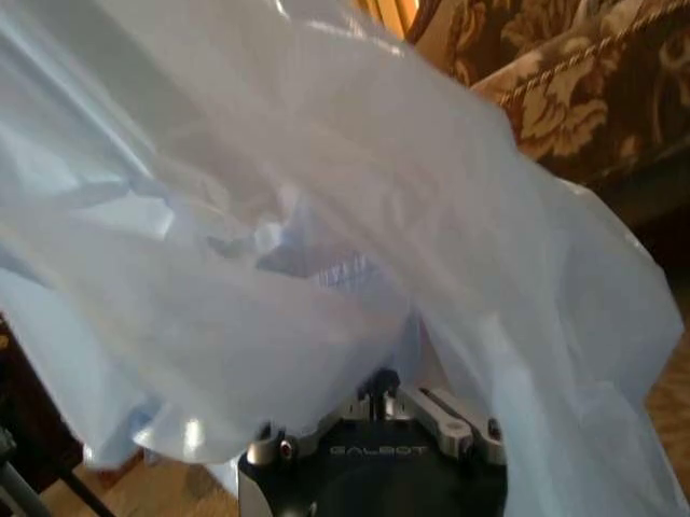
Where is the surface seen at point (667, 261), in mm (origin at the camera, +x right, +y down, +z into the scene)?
(636, -6, 692)

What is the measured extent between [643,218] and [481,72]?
63.7 centimetres

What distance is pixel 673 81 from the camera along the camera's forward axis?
0.57m

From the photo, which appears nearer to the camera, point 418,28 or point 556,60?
point 556,60

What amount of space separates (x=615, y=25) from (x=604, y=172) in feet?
0.64

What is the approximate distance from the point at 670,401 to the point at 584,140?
1.162 ft

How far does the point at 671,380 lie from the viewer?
59.5 centimetres

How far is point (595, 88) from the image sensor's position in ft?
1.98

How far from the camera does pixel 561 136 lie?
62.3 cm

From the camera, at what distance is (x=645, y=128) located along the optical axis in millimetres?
585

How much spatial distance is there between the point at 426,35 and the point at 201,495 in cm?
154.8

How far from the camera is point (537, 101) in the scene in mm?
633

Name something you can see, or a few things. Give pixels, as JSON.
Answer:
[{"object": "garbage bag", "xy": [322, 214]}]

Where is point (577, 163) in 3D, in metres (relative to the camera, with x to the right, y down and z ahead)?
(0.407, -0.136, 0.619)

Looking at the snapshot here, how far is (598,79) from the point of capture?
1.971ft

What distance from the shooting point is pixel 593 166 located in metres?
0.61

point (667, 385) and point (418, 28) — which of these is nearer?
point (667, 385)

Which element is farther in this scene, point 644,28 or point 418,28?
point 418,28
